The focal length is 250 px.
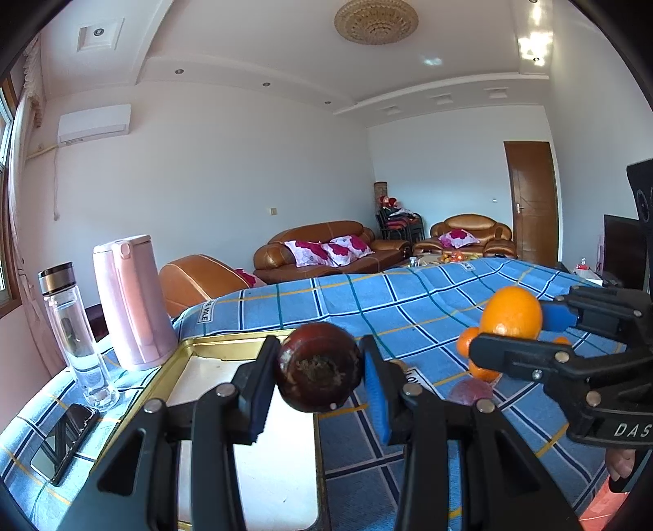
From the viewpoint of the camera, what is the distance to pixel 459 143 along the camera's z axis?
10.931ft

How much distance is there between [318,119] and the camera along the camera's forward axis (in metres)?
3.396

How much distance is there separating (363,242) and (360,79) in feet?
7.922

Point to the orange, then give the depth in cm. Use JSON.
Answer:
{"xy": [510, 312], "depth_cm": 9.3}

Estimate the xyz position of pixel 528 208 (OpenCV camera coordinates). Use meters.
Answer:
(3.419, -1.164, 2.883)

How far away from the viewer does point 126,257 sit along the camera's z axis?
0.275m

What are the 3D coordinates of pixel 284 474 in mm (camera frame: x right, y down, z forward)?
(-30, 167, 164)

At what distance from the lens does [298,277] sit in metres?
2.332

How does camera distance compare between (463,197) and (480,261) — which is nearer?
(480,261)

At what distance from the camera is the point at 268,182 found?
9.568 feet

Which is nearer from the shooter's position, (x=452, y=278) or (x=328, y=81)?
(x=452, y=278)

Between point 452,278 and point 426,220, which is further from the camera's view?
point 426,220

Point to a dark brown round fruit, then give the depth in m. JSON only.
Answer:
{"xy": [318, 367], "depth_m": 0.096}

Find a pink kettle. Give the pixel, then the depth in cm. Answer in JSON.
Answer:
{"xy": [131, 302], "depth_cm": 28.7}

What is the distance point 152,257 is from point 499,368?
495 millimetres

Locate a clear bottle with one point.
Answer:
(76, 327)

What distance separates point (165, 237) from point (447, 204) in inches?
165.25

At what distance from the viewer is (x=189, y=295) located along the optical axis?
4.255 feet

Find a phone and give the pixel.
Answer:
(65, 437)

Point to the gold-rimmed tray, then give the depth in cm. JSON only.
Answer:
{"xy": [212, 346], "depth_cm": 35.5}

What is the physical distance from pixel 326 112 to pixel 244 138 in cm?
173.1

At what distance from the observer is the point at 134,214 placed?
182.1 centimetres

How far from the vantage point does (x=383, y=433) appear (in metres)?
0.067
